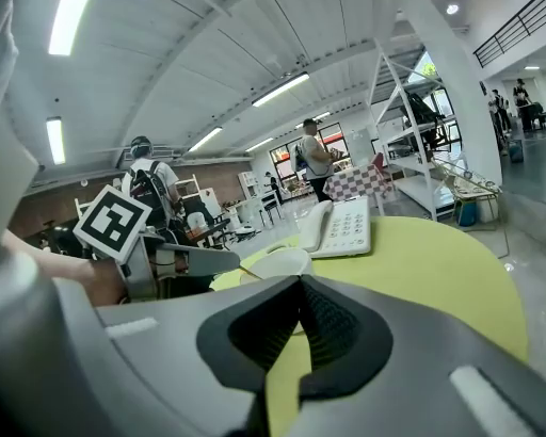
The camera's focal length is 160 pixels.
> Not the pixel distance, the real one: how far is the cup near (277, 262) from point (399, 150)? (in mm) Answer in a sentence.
distance from the cup near (277, 262) to point (399, 150) is roughly 2876 millimetres
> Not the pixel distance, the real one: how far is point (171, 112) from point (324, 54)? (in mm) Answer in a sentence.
distance from point (171, 112) to point (324, 54) is roughly 2832 millimetres
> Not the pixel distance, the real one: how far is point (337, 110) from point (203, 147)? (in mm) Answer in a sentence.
distance from point (337, 110) to point (203, 147) is roughly 3847 millimetres
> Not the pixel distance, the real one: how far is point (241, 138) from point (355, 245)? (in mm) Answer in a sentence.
distance from point (241, 138) to point (355, 245) is roughly 4514 millimetres
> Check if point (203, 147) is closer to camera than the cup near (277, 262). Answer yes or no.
no
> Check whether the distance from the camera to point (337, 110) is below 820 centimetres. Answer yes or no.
yes
